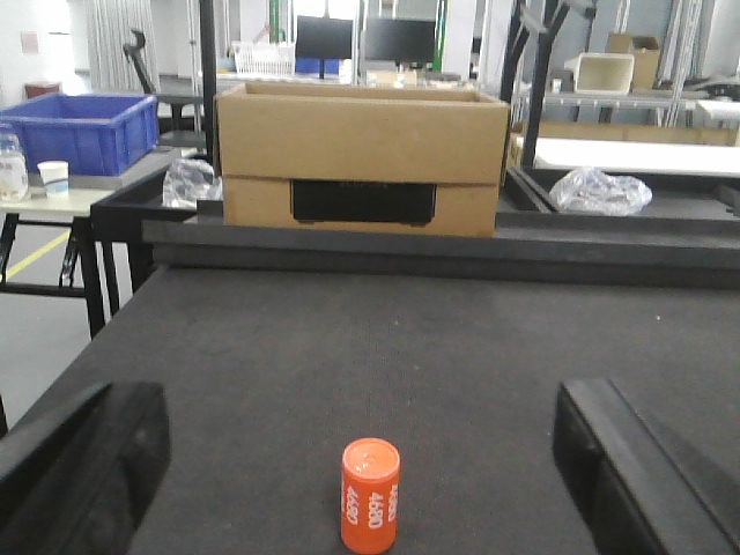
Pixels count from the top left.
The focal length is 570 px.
Depth comparison of the plastic bag at 586,190 and the cardboard box at 371,143: the farther is the plastic bag.
In the real world, the longest dimension of the cardboard box at 371,143 is about 45.0cm.
The blue bin at 101,133 and the orange cylinder at 371,461 sit about 131.1cm from each other.
Measured from the camera, the closer of the orange cylinder at 371,461 and the blue bin at 101,133 is the orange cylinder.
The segment joining the cardboard box at 371,143 and the plastic bag at 586,190 has a length of 100.9cm.
